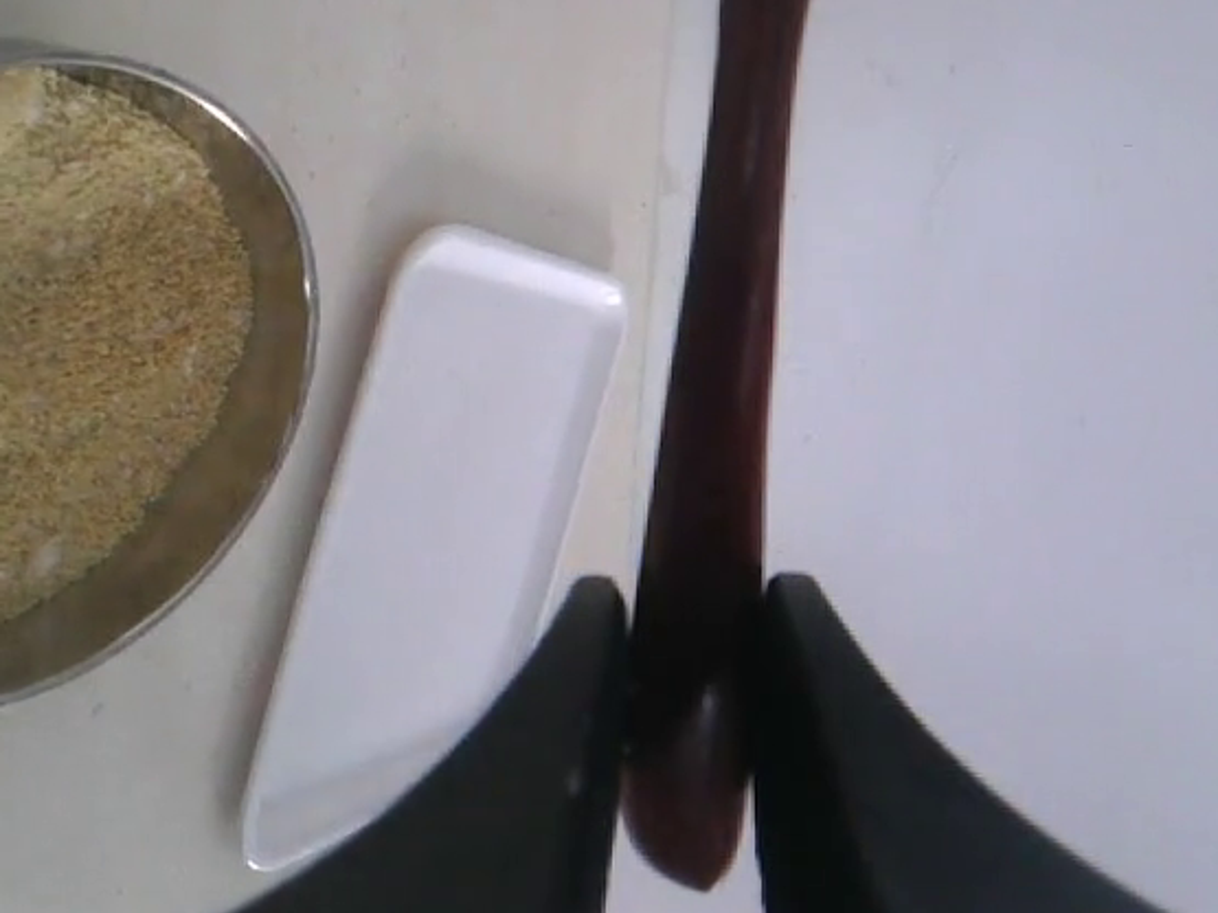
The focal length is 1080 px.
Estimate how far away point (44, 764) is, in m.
0.33
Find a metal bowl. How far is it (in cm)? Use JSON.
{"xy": [273, 325], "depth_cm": 27.4}
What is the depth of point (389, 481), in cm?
43.7
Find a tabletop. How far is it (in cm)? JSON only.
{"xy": [1098, 435], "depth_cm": 52.0}
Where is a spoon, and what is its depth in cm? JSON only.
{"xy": [734, 325], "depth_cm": 11.2}
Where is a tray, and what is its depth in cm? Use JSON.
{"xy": [440, 545], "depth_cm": 48.6}
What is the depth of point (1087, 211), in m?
0.49
